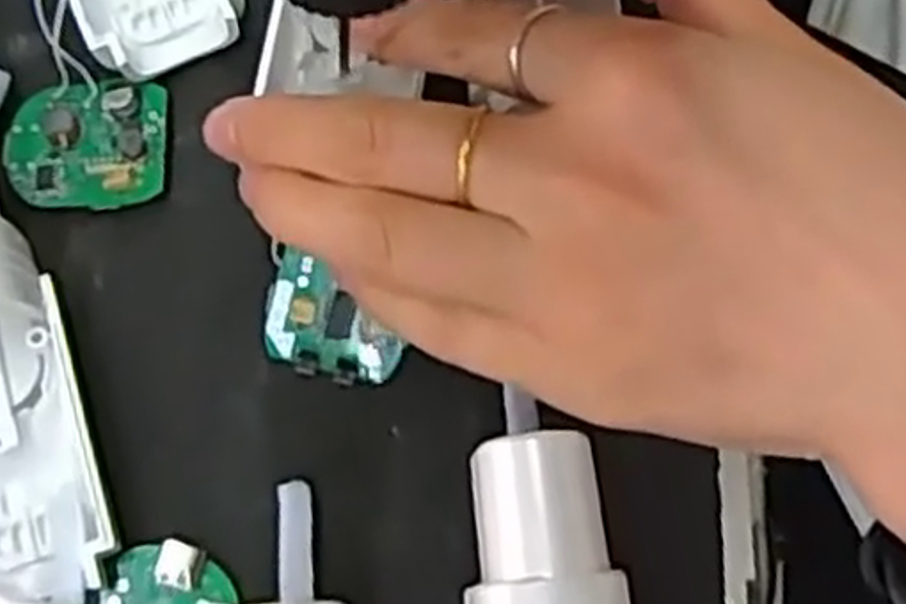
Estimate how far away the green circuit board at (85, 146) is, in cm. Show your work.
Opposite edges: (1, 146), (170, 146)
Physical size ≈ 3.6 cm
Apparent size = 170 − 1 = 169 px
Focal length ≈ 1220 px
Depth = focal length × physical size / apparent size = 1220 × 3.6 / 169 = 26.0 cm
